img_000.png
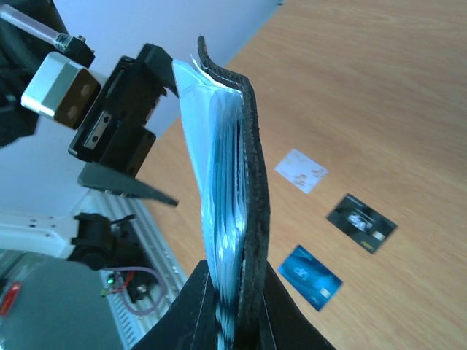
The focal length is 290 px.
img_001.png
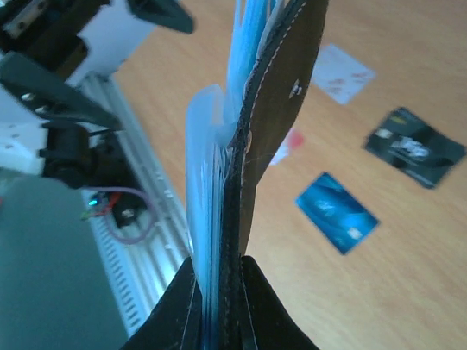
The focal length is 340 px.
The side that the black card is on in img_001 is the right.
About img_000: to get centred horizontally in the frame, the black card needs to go left.
